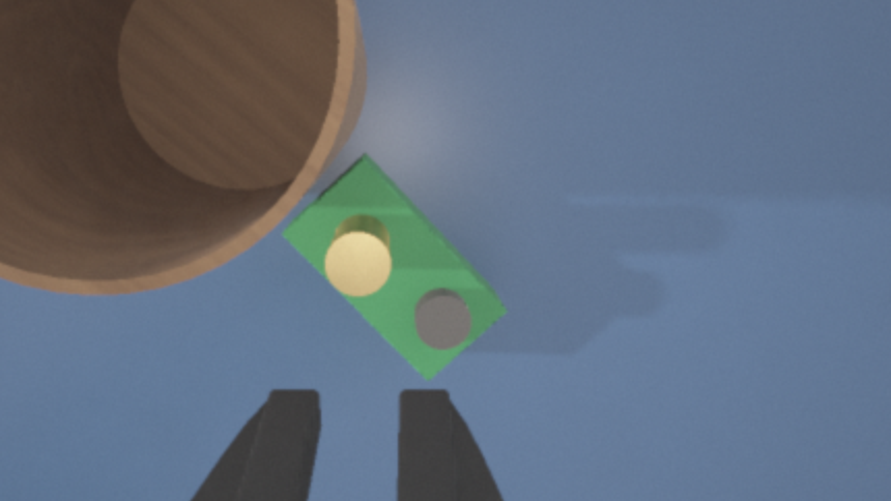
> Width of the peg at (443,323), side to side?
17 millimeters
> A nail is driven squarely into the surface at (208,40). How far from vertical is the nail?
0°
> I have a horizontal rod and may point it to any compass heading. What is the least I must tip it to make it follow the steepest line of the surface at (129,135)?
88°
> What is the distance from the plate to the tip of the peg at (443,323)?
8 millimeters
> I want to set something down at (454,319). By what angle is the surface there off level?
0°
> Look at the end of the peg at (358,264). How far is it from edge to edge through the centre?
17 millimeters
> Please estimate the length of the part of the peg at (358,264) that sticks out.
28 millimeters
